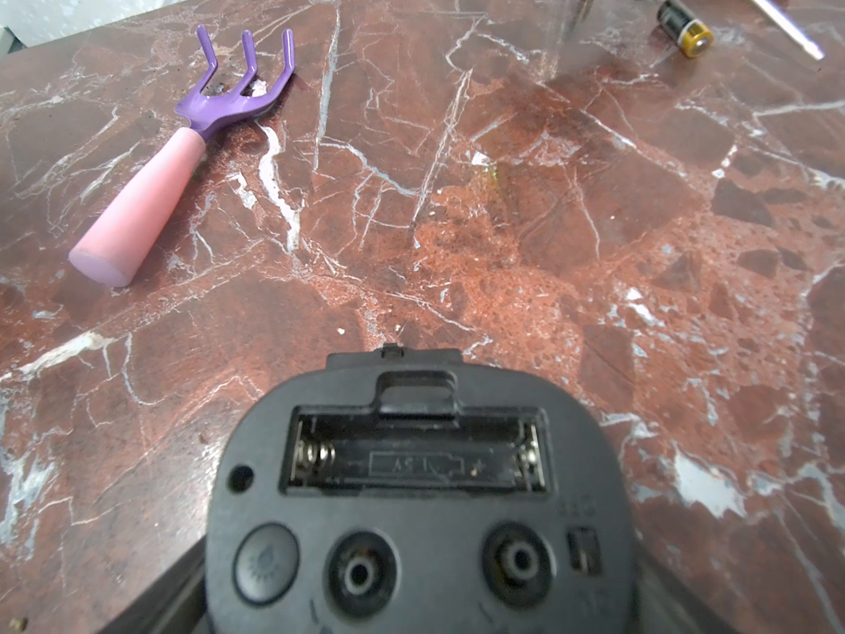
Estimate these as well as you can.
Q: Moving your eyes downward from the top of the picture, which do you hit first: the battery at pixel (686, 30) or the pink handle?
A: the battery
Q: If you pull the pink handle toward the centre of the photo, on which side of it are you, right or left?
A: right
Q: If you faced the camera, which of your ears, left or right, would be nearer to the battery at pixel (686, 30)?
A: left
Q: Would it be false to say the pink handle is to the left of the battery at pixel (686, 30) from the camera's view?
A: no
